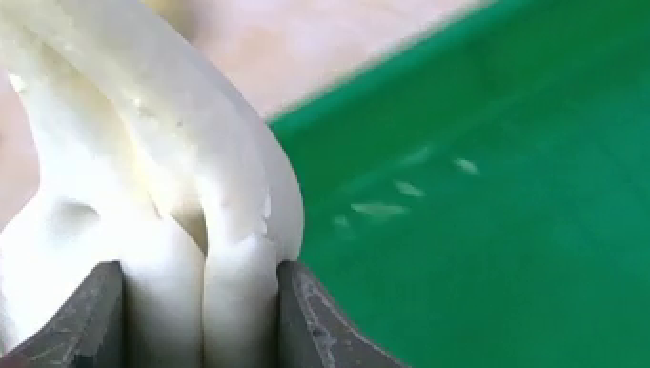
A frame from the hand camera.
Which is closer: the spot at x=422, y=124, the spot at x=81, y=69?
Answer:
spot at x=81, y=69
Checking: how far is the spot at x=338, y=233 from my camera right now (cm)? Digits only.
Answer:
37.6
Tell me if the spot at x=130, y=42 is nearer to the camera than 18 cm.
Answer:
Yep.
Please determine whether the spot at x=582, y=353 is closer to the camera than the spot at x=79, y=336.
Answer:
Nope.
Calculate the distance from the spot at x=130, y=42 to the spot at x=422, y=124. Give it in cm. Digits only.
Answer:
25.9
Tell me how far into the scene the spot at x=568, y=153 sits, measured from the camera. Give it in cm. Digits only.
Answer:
36.5
